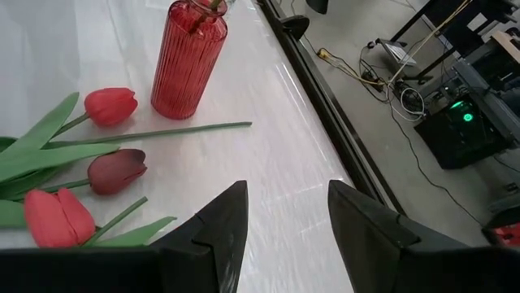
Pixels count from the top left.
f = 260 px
1. As seen from the camera, a string stretched from the red vase to the gripper would run in which direction, left or right? Answer in JSON.
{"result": "right"}
2. Judged from the camera's view, is the sentence 'the red vase is not on the gripper's left' false or true? Answer in JSON.
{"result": "false"}
